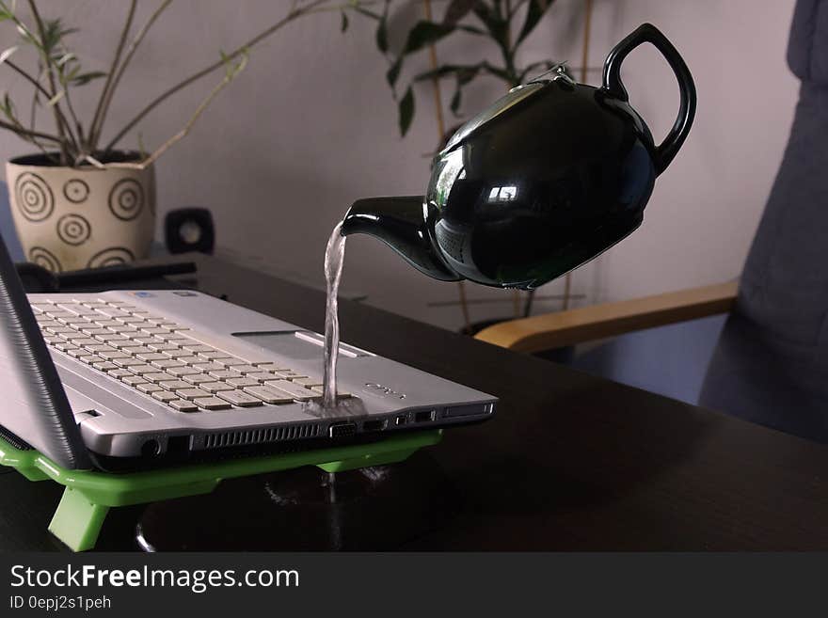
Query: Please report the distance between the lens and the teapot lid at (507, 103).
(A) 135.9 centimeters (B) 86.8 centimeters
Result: B
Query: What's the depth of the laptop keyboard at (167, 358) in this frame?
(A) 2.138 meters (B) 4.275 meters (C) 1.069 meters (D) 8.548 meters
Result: C
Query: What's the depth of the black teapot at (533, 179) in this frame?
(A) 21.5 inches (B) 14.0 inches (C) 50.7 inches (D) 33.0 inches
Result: D
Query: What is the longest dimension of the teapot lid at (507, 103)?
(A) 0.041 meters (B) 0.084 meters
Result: B
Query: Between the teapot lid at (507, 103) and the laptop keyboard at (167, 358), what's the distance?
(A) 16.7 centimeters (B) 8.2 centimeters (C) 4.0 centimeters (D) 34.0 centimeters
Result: D
